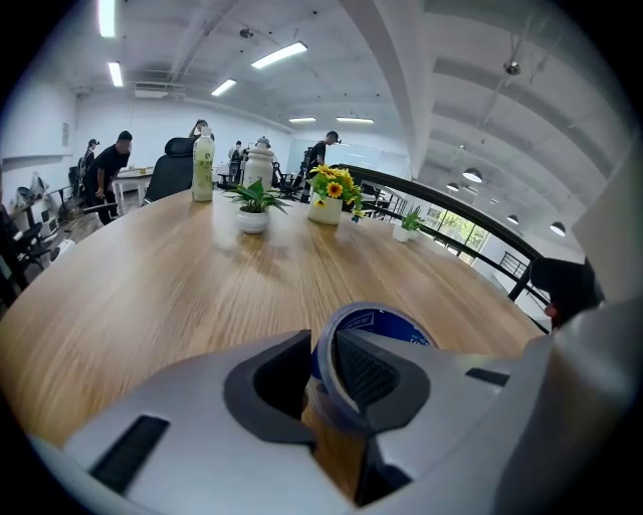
the point at 230,237 depth from viewpoint = 24 cm
farther object (the roll seen at 387,324 | the point at 371,208) = the point at 371,208
estimated depth of the point at 396,336 = 12 cm
lens-to-point at 211,269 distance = 16 cm
viewer distance to the point at 222,137 = 327 cm
camera depth of the point at 381,127 = 355 cm
the roll seen at 387,324 distance from the point at 371,208 = 107 cm
the point at 227,328 z-depth = 11 cm
